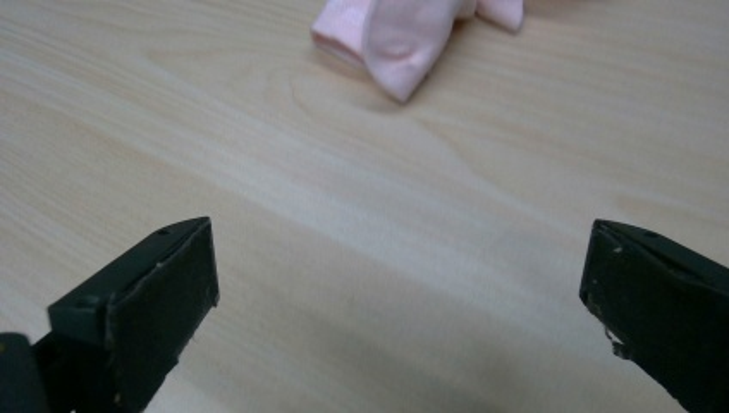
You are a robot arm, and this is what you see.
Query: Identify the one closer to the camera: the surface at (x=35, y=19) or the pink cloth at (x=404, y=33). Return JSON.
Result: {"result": "pink cloth at (x=404, y=33)"}
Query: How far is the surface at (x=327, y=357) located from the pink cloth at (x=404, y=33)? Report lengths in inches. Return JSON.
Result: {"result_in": 5.4}
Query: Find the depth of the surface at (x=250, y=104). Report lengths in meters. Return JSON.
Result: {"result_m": 0.185}
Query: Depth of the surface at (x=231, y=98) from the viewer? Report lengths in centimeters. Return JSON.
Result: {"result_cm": 18.8}
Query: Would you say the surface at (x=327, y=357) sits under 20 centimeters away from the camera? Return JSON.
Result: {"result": true}
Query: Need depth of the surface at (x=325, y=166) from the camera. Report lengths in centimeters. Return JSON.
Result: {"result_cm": 16.3}
